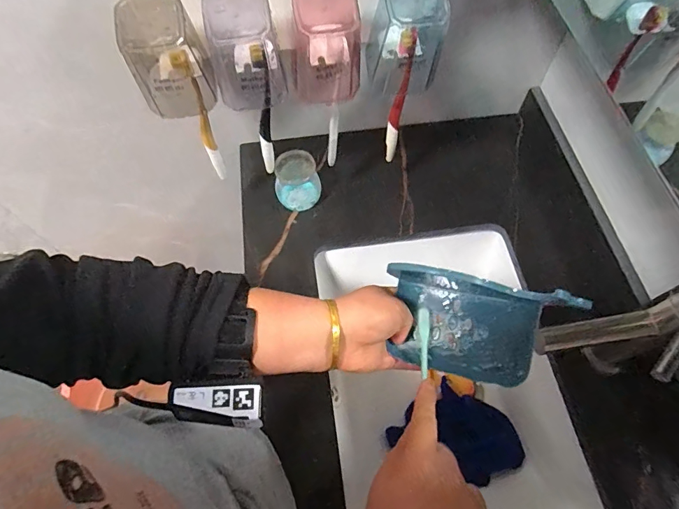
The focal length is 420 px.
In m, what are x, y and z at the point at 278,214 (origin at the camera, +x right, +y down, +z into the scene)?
(-0.091, -0.059, 0.634)

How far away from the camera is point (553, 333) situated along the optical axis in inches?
15.70

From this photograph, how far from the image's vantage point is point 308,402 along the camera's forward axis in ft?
1.656

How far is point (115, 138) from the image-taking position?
2.086 ft

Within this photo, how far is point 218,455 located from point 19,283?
0.660ft

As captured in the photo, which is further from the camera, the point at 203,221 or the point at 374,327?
the point at 203,221

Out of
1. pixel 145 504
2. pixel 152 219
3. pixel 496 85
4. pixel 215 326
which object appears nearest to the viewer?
pixel 145 504

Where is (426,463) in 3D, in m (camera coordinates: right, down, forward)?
(0.062, 0.147, 0.299)

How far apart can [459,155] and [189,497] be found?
0.559 meters

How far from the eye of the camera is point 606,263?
23.61 inches

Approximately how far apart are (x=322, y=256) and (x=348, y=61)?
266 millimetres

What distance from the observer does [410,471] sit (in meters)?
0.296

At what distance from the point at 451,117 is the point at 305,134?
0.232 meters

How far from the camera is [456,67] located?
1.970 feet

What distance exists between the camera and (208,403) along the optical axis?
0.307 metres

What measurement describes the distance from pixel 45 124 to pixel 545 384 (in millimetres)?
826

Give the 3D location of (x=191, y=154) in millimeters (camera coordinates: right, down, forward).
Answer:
(-242, -164, 693)

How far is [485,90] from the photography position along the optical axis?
0.638 meters

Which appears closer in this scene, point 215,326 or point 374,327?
point 215,326

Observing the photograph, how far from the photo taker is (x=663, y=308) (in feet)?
1.281

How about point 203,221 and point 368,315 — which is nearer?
point 368,315

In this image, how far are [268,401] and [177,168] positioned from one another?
0.422 m

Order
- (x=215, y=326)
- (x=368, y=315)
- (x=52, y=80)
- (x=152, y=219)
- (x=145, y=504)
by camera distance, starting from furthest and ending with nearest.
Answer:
(x=152, y=219), (x=52, y=80), (x=368, y=315), (x=215, y=326), (x=145, y=504)
